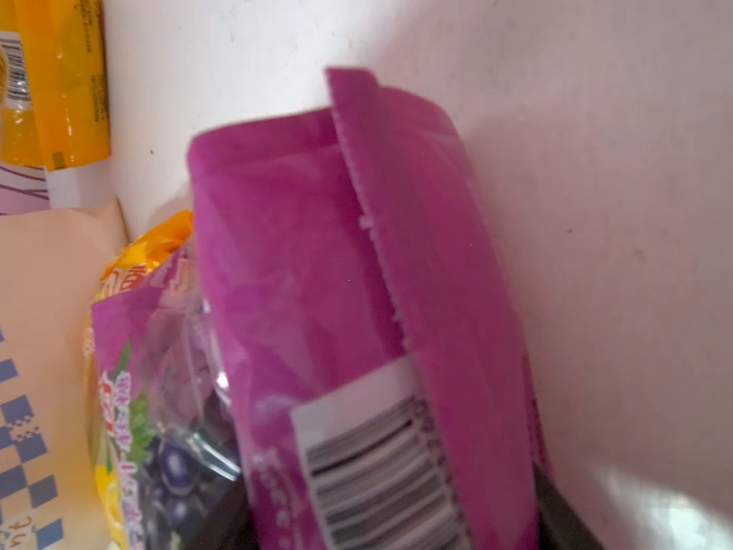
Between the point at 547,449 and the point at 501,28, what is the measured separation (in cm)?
10.2

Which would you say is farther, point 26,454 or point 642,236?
point 26,454

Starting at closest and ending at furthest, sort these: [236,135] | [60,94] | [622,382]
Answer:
[236,135] → [622,382] → [60,94]

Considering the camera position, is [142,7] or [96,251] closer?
[142,7]

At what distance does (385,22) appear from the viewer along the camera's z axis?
0.371ft

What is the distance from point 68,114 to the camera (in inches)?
11.87

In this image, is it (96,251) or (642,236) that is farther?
(96,251)

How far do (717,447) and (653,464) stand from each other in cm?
1.4

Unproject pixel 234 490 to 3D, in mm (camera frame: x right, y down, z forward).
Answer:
(-25, 39, 85)

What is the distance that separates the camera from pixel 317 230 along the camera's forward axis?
2.56 inches

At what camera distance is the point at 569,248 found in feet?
0.313

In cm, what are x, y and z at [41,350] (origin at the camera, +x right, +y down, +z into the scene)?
(-19.6, 4.1, 26.2)

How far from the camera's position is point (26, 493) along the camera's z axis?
233mm

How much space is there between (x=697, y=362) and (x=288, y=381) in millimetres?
82

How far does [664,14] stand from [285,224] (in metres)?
0.079

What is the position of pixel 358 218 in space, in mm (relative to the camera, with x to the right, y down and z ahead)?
(-1, -9, 66)

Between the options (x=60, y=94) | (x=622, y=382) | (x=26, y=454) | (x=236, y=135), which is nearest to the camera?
(x=236, y=135)

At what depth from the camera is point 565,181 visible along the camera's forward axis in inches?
3.60

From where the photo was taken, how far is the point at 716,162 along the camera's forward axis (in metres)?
0.072

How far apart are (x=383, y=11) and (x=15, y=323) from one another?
0.923 feet

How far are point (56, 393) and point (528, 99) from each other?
292mm

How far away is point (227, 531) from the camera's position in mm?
75

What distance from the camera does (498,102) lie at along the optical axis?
0.319 ft
